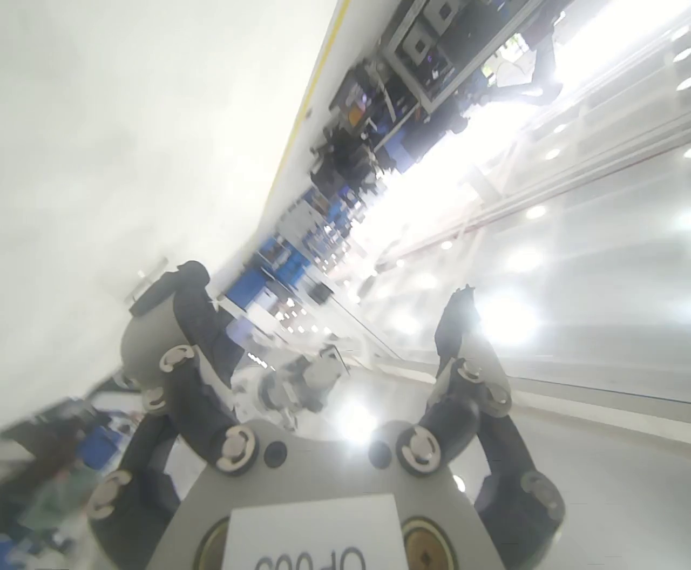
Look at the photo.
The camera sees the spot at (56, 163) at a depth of 5.6 in.
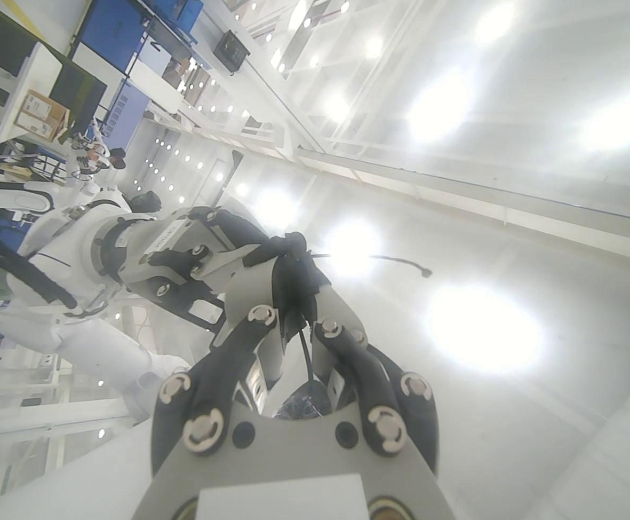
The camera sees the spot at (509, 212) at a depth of 158.8 in.
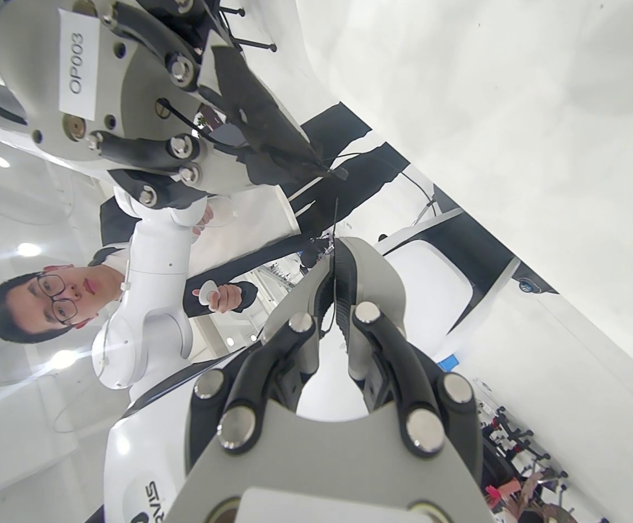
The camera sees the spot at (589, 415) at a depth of 65.8 in.
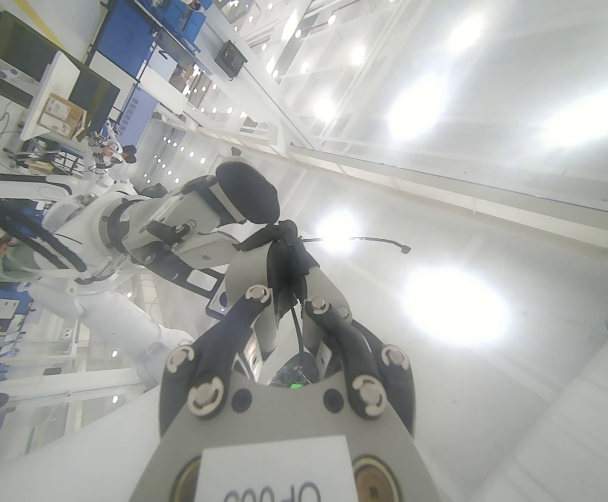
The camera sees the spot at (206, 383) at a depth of 2.5 in.
